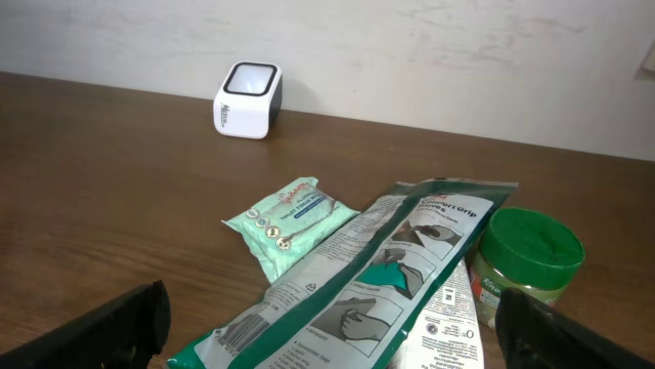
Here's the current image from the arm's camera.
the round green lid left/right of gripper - right
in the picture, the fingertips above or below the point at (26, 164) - below
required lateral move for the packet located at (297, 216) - left
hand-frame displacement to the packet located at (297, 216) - 2.9 cm to the left, then 9.8 cm down, then 21.8 cm forward
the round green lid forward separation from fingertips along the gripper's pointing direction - 12.9 cm
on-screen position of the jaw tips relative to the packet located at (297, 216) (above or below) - below
